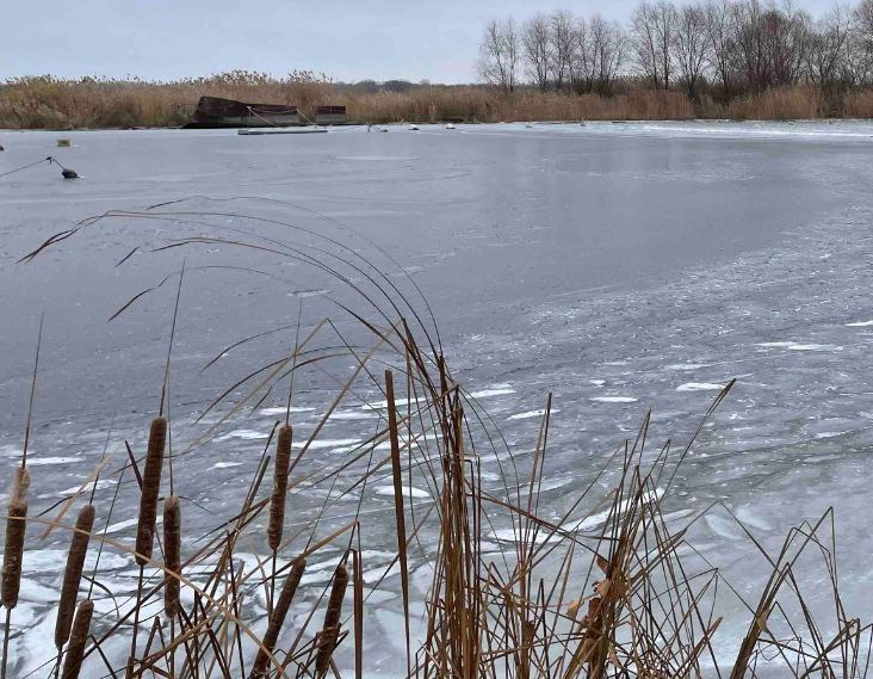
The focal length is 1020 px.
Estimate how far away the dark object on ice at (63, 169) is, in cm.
1038.7
